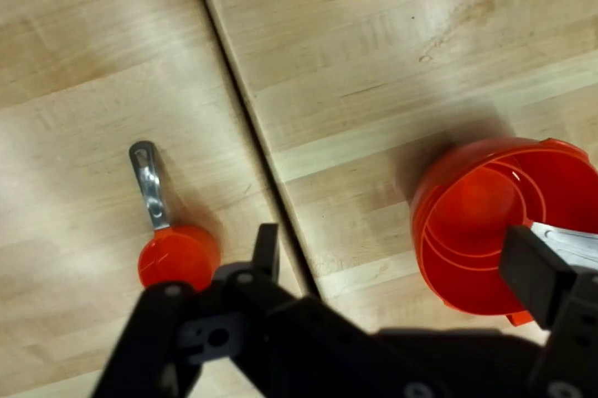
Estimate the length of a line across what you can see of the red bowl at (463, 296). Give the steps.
Actual span ≈ 13.6 cm
Edges: (435, 293), (568, 143)
Apparent span = √((568 - 435)² + (293 - 143)²) = 200 px
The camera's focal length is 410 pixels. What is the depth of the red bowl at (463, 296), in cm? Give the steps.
Depth = focal length × actual span / apparent span = 410 × 13.6 / 200 = 27.9 cm
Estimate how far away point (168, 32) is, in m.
0.292
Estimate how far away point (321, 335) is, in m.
0.085
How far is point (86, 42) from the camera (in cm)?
29.1
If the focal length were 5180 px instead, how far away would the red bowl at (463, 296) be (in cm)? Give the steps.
Depth = focal length × actual span / apparent span = 5180 × 13.6 / 200 = 352.2 cm
